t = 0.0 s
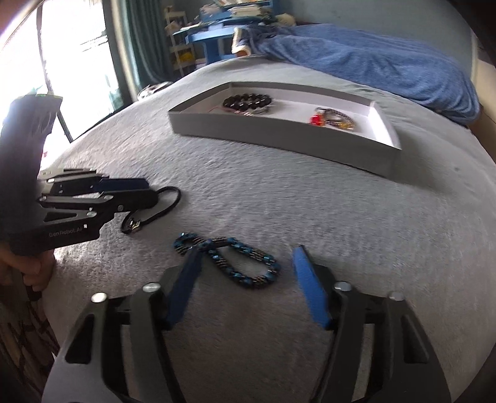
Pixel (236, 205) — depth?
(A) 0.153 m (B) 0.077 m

A

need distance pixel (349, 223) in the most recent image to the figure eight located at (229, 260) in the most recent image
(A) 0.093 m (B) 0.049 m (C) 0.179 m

A

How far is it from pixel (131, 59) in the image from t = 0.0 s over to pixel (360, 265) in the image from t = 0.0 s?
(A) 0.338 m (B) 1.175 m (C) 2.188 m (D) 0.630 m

C

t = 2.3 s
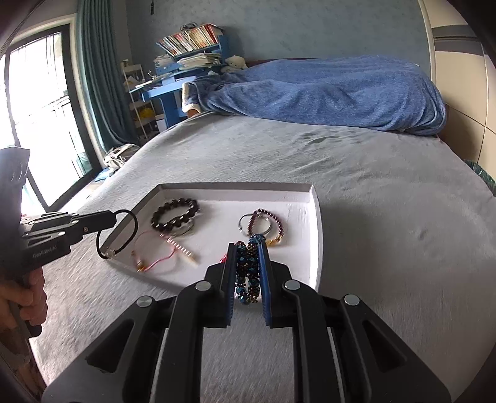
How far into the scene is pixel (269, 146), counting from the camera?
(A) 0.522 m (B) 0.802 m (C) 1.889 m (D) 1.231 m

A

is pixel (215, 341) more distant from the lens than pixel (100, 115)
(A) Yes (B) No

B

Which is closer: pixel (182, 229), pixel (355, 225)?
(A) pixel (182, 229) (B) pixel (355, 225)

B

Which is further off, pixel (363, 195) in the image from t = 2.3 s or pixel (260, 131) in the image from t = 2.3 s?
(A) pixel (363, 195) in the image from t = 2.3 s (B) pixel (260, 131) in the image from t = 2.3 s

B

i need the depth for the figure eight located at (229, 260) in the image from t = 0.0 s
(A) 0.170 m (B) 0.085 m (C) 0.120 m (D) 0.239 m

C

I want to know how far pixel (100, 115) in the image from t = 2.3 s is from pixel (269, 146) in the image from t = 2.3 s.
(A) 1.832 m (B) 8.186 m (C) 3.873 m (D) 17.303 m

A

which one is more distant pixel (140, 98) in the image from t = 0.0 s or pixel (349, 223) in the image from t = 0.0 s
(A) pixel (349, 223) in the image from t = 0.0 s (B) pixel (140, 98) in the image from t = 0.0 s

B

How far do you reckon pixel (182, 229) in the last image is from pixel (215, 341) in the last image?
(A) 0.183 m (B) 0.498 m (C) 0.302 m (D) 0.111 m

A

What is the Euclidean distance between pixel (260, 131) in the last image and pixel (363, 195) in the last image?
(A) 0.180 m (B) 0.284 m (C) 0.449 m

C

